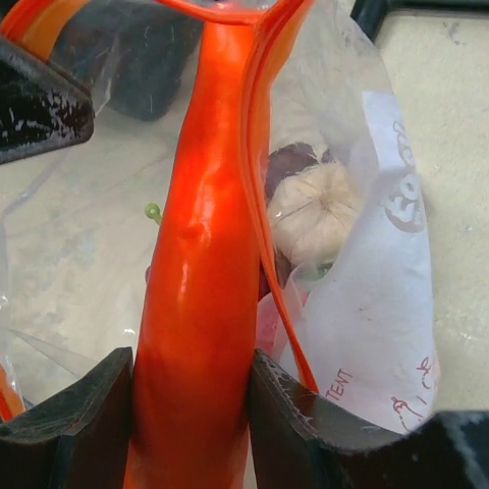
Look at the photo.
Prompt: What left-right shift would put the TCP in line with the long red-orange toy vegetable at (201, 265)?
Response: 0.3 cm to the right

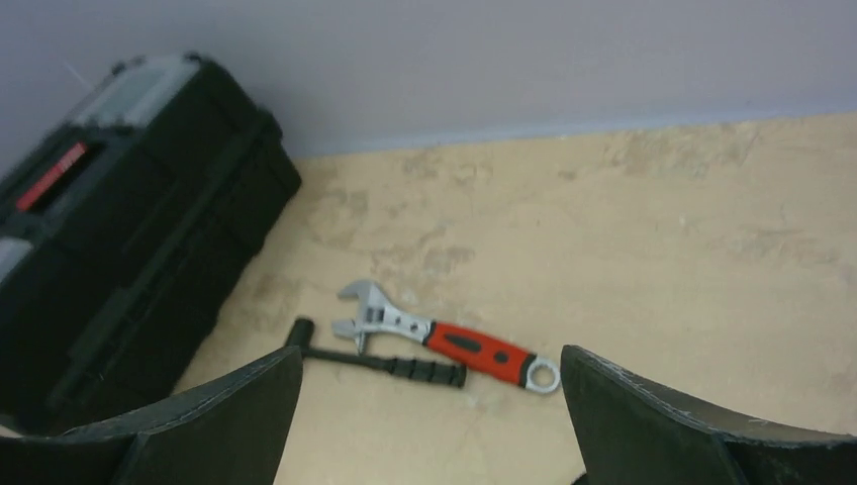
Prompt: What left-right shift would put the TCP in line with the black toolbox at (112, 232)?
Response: 30.4 cm to the left

